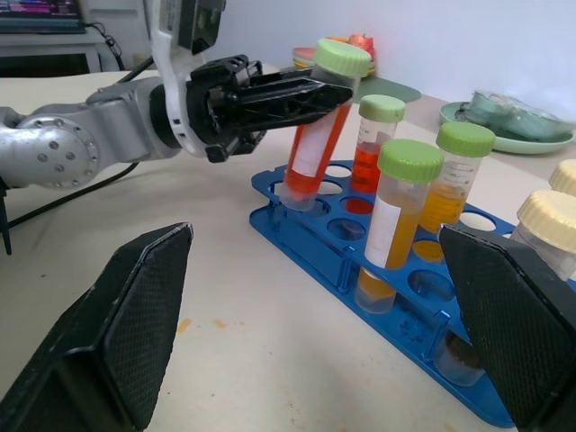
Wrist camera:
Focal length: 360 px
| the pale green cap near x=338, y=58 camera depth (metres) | 0.211 |
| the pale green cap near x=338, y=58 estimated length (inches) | 1.3 |
